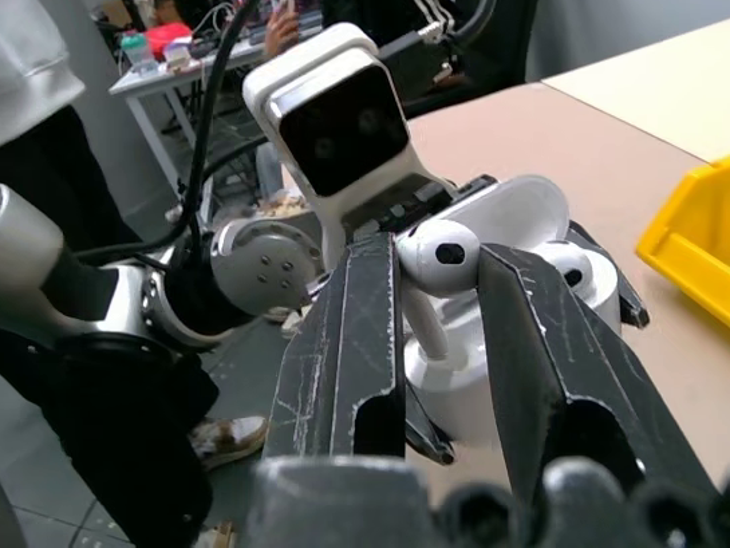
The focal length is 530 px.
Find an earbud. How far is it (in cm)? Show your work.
Location: (440, 252)
Opposite edges: (438, 220), (438, 296)
Size in the image = 296 − 220 = 76 px
Real size ≈ 1.5 cm
Distance from the camera = focal length × real size / size in the image = 530 × 1.5 / 76 = 10.5 cm
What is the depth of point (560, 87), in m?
0.718
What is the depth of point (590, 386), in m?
0.061
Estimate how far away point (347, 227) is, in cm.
21.4
